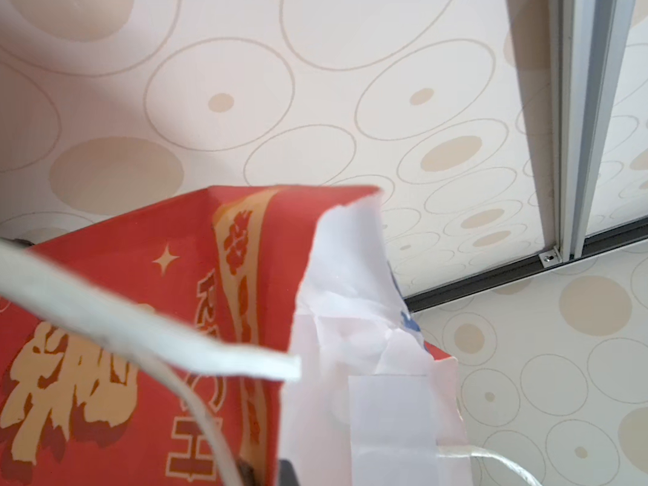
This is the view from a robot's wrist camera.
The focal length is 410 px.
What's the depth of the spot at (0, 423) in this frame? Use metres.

0.140 m from the camera.

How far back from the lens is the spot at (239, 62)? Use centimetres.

I'd estimate 25.0 cm.

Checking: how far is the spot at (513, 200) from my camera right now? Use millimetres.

Roughly 593 mm.

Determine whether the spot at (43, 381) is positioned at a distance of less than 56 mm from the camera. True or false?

false

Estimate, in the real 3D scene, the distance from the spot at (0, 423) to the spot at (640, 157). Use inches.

About 26.6 in, straight-line.

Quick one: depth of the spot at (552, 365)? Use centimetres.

The depth is 85.5 cm.

